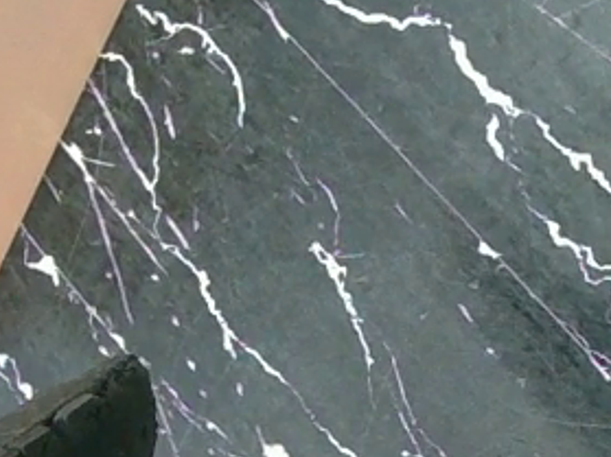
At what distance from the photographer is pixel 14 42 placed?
0.21 meters

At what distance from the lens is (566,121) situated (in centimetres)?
15.7

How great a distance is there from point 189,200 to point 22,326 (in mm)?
71

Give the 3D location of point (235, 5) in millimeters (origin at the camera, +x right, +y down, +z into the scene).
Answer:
(-14, -46, 202)

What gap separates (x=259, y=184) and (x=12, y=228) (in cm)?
8.3

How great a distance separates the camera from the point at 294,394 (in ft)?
0.66

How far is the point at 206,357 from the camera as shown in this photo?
0.21 metres

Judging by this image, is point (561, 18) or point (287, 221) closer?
point (561, 18)

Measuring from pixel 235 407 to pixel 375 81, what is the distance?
0.259ft

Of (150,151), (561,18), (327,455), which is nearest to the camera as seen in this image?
(561,18)

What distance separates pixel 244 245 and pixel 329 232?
0.02 meters

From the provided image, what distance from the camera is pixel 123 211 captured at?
0.23 m

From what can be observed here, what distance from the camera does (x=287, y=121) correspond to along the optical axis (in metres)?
0.20

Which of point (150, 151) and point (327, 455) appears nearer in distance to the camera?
point (327, 455)

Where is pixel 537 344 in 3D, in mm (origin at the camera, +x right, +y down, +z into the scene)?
(41, 21, 163)

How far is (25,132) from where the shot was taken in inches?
9.12

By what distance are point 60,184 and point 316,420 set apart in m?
0.09

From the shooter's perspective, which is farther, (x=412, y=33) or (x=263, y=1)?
(x=263, y=1)

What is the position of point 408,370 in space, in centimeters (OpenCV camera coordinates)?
(2.0, 2.7, 18.1)

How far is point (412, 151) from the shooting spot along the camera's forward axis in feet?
0.58

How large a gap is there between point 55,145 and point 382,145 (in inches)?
3.78

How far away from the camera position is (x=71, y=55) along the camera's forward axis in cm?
22.4

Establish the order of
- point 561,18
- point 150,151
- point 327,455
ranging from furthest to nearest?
point 150,151 → point 327,455 → point 561,18
